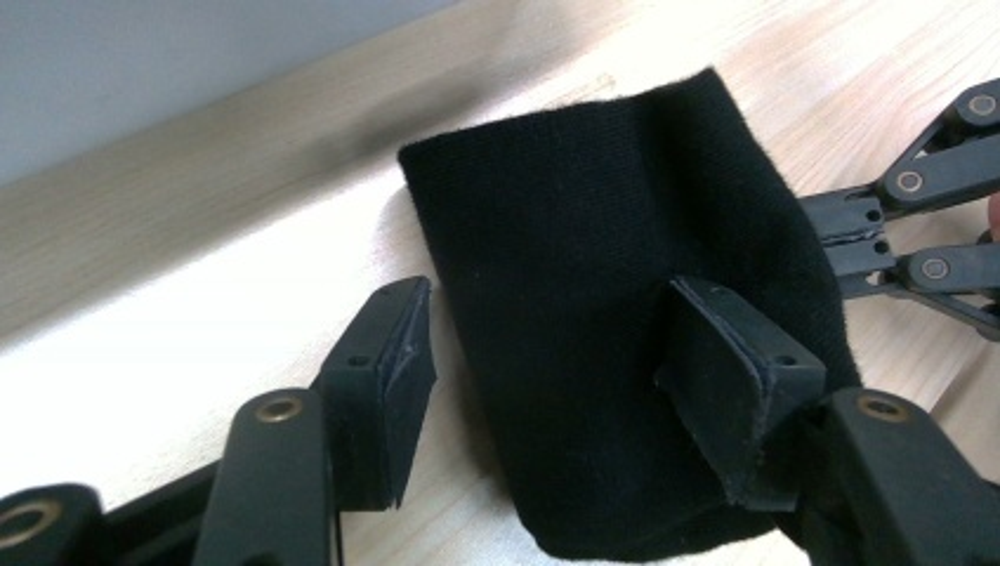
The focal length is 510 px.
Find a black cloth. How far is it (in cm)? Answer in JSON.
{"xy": [586, 199], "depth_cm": 8.8}
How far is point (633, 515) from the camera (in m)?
0.09
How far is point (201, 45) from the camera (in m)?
0.11
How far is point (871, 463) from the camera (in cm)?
5.4
